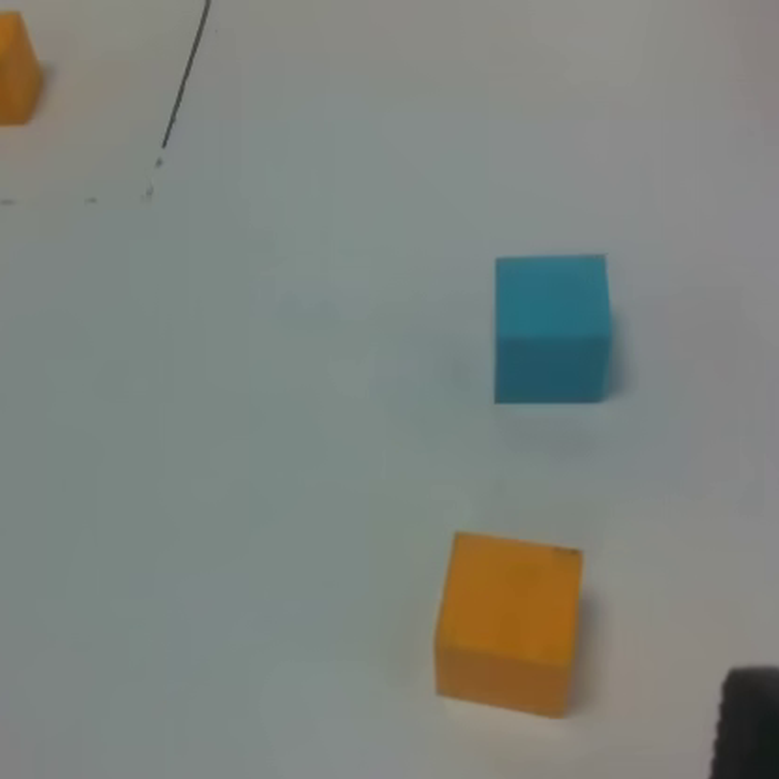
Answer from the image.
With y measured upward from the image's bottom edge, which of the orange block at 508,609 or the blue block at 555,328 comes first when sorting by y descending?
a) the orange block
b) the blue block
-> b) the blue block
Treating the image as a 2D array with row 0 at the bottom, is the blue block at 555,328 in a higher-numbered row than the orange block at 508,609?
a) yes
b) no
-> a) yes
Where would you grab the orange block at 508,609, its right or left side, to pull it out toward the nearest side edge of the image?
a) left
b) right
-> b) right
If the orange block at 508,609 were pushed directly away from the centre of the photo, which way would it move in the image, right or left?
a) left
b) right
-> b) right
